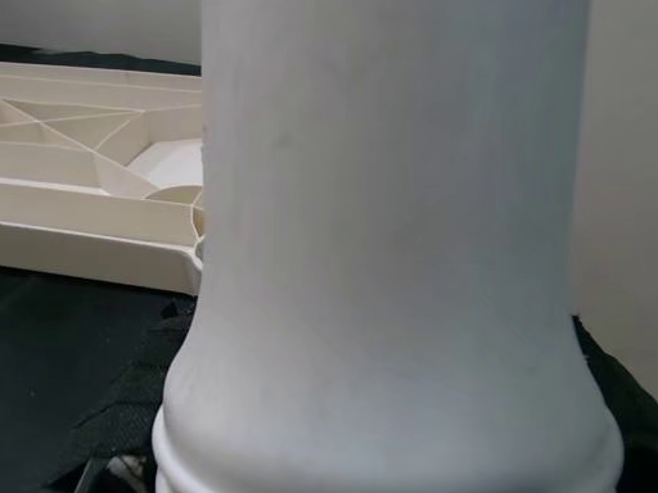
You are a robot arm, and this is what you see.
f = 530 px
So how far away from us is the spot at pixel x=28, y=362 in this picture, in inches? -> That's 10.8 inches.
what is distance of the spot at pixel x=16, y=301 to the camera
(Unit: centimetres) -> Around 32.0 centimetres.
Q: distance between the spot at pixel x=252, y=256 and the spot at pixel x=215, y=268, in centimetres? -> That's roughly 0.6 centimetres.
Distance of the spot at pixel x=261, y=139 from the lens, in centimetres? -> It's roughly 6.1 centimetres from the lens.
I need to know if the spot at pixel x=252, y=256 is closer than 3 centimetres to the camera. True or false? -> false
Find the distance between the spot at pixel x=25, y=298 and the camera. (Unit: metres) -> Maybe 0.323 metres.
